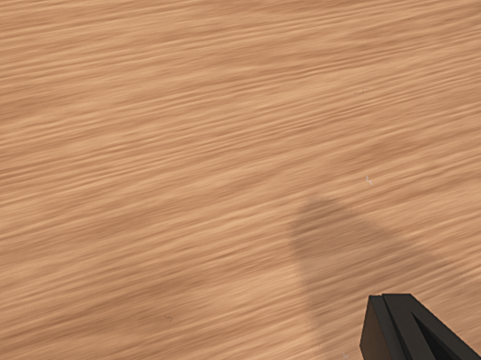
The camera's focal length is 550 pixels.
Q: Are my fingertips within 5.1 cm of the spot at (63, 291)? Write 1 for yes and 0 for no.
A: 0
Q: Along the direction of approach, how far does the spot at (124, 137) lie ahead of the tips (cm)? Just the number.
A: 13.0
Q: Check the distance from my fingertips to the spot at (395, 29). In cm, please. Just the number.
A: 21.4
